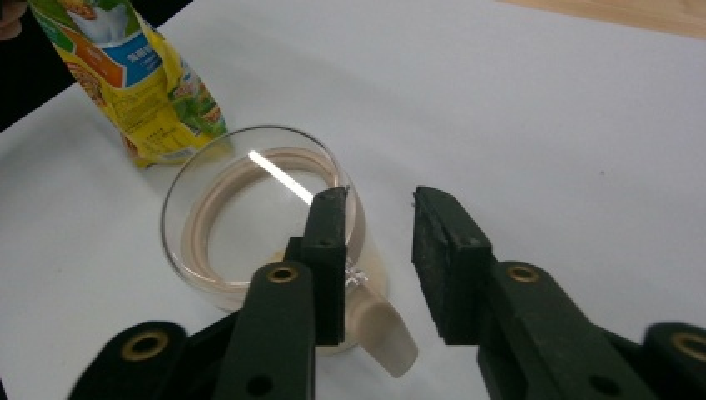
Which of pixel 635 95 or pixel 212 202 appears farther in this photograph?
pixel 635 95

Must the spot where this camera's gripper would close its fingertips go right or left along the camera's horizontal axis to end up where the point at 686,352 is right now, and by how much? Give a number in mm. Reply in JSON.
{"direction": "right", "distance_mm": 42}

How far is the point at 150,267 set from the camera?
10.71 inches

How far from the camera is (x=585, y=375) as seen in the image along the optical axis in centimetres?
4.8

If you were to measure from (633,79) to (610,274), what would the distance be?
0.520ft

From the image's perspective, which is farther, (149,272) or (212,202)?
(149,272)

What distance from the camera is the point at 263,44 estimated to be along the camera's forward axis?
40.9cm

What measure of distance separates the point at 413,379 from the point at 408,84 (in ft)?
0.763

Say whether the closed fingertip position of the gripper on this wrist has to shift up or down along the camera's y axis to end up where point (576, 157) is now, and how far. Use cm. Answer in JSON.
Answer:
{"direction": "up", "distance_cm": 3.4}

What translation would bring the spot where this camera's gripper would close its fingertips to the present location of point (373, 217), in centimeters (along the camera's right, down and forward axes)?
(0.6, 0.6, 13.7)

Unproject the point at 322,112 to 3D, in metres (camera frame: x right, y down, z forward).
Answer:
(-0.027, -0.077, 0.321)

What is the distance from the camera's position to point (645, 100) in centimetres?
24.8

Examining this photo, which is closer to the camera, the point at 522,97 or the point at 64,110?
the point at 522,97

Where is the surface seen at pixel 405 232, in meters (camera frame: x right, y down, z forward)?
(0.035, 0.022, 0.237)

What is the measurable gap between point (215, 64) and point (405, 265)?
0.327 m

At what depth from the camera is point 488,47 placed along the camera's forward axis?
0.317m

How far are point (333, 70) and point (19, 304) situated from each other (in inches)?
12.85

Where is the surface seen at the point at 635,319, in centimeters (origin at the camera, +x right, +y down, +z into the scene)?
(14.1, 6.0, 17.9)

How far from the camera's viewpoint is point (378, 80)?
12.86 inches

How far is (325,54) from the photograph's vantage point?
36.9cm

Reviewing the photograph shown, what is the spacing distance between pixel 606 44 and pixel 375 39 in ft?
0.653

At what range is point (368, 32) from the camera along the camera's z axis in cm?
37.3

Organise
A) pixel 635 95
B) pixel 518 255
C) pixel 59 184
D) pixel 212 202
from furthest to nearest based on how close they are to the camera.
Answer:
pixel 59 184
pixel 635 95
pixel 518 255
pixel 212 202

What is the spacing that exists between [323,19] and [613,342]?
42.1 centimetres

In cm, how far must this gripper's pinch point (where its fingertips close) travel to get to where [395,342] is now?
5.7

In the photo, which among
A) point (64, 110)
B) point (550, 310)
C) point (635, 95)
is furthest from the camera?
point (64, 110)

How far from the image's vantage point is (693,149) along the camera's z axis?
0.221 meters
